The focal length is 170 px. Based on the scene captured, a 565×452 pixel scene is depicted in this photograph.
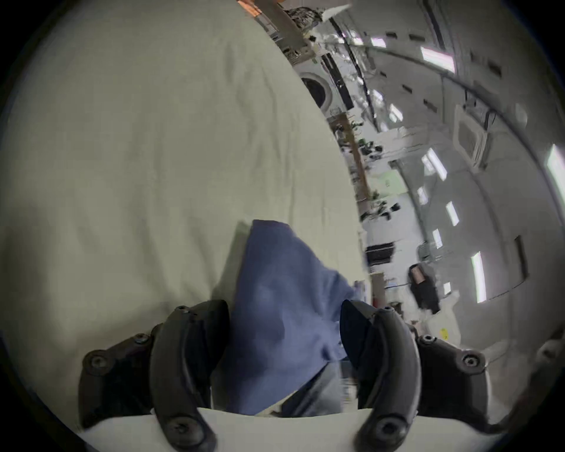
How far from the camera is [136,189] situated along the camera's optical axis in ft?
0.200

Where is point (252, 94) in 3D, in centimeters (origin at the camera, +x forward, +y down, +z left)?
(17.2, -17.1, 4.0)

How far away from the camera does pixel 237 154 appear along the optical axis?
13.9 cm

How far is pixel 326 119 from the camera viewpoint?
1377 mm

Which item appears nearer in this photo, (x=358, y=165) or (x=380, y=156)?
(x=358, y=165)

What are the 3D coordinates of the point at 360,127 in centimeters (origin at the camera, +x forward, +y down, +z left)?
(582.9, -418.0, -328.1)

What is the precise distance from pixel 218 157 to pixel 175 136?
0.128ft

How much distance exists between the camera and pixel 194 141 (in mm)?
98

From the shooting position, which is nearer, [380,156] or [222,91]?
[222,91]

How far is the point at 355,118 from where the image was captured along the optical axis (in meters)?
6.263

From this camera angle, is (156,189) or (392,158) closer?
(156,189)

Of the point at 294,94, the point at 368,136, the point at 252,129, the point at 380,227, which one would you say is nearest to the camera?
the point at 252,129

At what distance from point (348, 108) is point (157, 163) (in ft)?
5.611

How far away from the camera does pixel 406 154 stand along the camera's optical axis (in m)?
5.492

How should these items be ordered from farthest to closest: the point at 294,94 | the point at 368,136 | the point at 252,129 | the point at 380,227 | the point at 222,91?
the point at 368,136
the point at 380,227
the point at 294,94
the point at 252,129
the point at 222,91

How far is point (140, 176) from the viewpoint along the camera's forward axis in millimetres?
63

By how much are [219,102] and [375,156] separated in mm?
7612

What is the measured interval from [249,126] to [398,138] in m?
7.633

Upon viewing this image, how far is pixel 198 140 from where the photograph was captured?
3.97 inches

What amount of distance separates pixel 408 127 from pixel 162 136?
326.50 inches

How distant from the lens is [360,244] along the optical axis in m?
0.816

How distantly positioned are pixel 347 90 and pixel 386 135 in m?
6.270

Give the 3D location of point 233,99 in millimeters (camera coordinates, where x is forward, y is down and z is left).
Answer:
(139, -134, 52)
